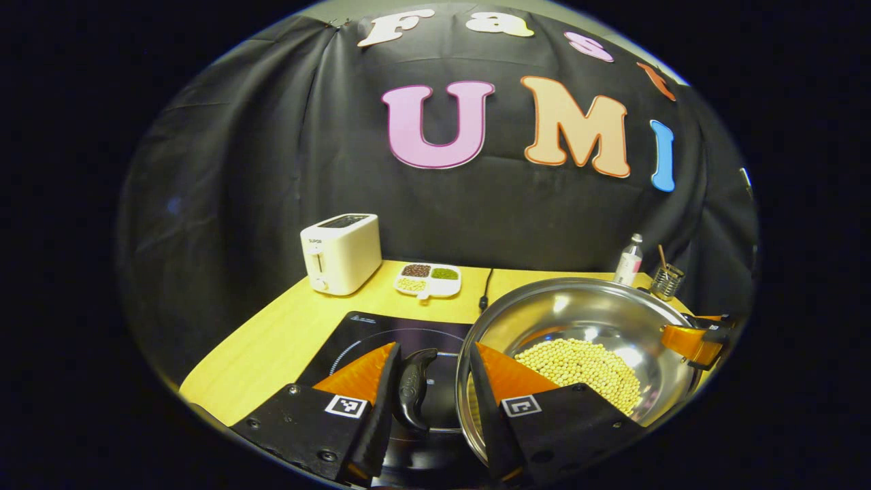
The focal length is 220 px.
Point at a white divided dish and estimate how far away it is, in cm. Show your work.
Location: (429, 279)
Edge pixels: (395, 279), (461, 284)
Span in the image = √((461 − 395)² + (284 − 279)²) = 66 px
Physical span ≈ 15.2 cm
Depth = focal length × physical span / span in the image = 220 × 15.2 / 66 = 50.7 cm
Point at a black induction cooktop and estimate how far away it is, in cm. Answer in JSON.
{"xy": [381, 340], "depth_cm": 25.9}
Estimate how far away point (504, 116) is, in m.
0.418
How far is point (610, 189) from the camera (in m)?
0.425
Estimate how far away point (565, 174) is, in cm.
44.4
